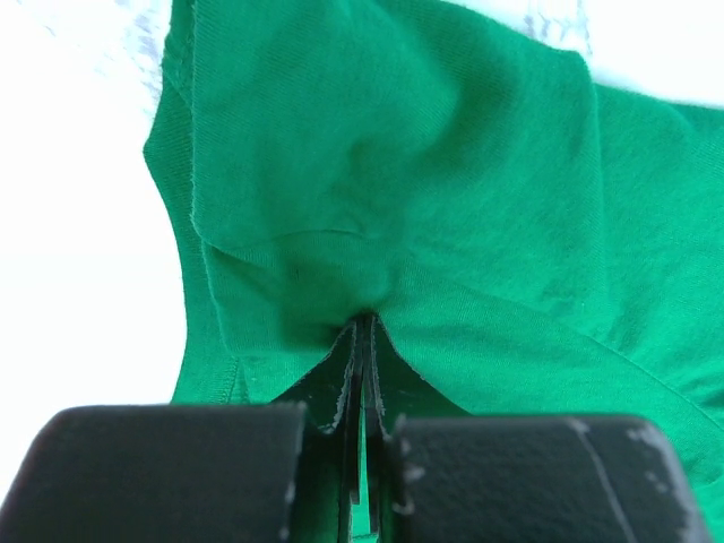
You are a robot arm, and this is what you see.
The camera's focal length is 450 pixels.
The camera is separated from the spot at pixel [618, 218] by 13.6 cm.
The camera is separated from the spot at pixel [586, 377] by 16.4 cm.
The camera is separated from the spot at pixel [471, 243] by 13.2 cm.
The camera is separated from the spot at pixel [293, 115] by 11.8 cm.
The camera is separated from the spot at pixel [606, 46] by 11.2 cm.
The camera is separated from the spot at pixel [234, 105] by 11.5 cm.
